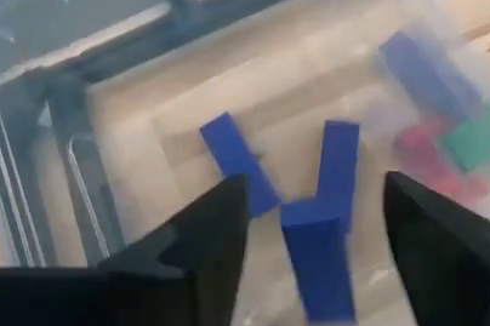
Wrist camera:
The distance from the camera to the blue block at (221,132) comes out to 30 centimeters.
The distance from the fingertips to the green block at (484,137) is 21 centimeters.
Measured left/right from the fingertips, the blue block at (221,132) sits 6 centimeters left.
